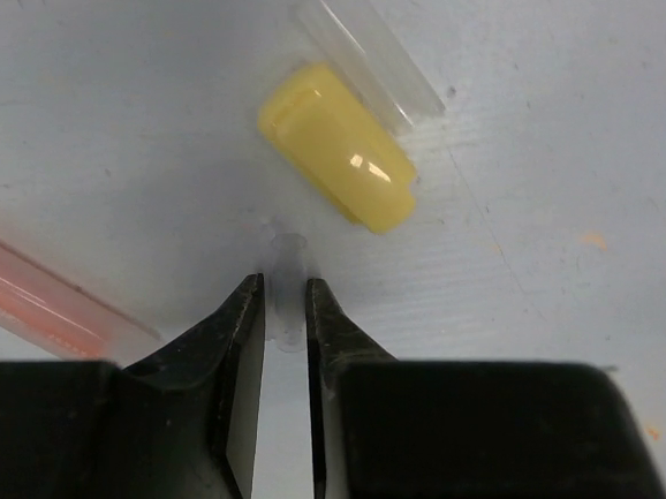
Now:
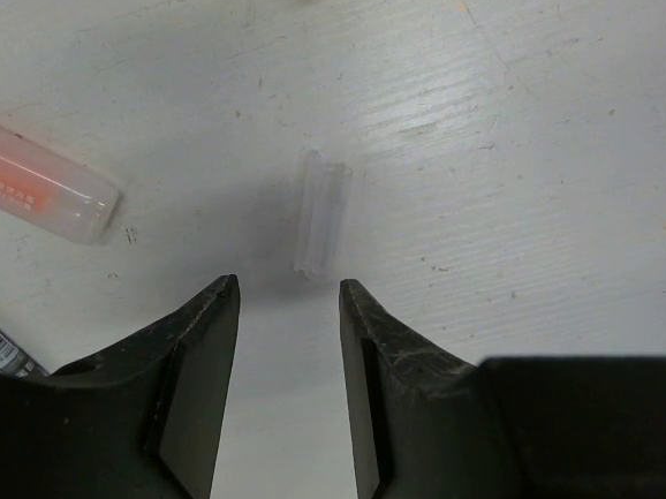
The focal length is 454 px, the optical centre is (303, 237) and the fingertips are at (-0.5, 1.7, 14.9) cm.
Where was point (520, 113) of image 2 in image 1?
[529, 329]
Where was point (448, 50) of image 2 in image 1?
[478, 278]
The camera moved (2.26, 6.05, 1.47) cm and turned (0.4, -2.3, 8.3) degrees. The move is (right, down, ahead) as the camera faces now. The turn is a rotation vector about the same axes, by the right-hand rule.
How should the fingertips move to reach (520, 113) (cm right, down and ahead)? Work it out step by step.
Same point in image 1: (529, 329)
Lens distortion: small
With the camera's turn undone = (529, 329) rotated by (-0.4, 2.3, -8.3) degrees = (564, 299)
Disparity in y = 299 - 113 = 186 px
Pixels from centre = 299 - 237 = 62 px
Depth = (focal length × move down - pixels from centre × move ahead) / disparity = (454 × 6.05 - 62 × 1.47) / 186 = (2746.7 - 91.14) / 186 = 2655.56 / 186 = 14.3 cm
Right of the camera = (x - centre x) × depth / focal length = (520 - 303) × 14.3 / 454 = 6.8 cm
Down from the camera = (y - centre y) × depth / focal length = (113 - 237) × 14.3 / 454 = -3.9 cm
From the fingertips = (right, down, depth) - fingertips = (6.8, -3.9, 14.3) - (-0.5, 1.7, 14.9) = (7.3, -5.6, -0.6) cm
Between the fingers? no
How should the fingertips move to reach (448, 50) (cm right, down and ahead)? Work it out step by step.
Same point in image 1: (478, 278)
Lens distortion: small
With the camera's turn undone = (478, 278) rotated by (-0.4, 2.3, -8.3) degrees = (504, 254)
Disparity in y = 254 - 50 = 204 px
Pixels from centre = 254 - 237 = 17 px
Depth = (focal length × move down - pixels from centre × move ahead) / disparity = (454 × 6.05 - 17 × 1.47) / 204 = (2746.7 - 24.99) / 204 = 2721.71 / 204 = 13.3 cm
Right of the camera = (x - centre x) × depth / focal length = (448 - 303) × 13.3 / 454 = 4.2 cm
Down from the camera = (y - centre y) × depth / focal length = (50 - 237) × 13.3 / 454 = -5.5 cm
From the fingertips = (right, down, depth) - fingertips = (4.2, -5.5, 13.3) - (-0.5, 1.7, 14.9) = (4.7, -7.2, -1.6) cm
Between the fingers? no
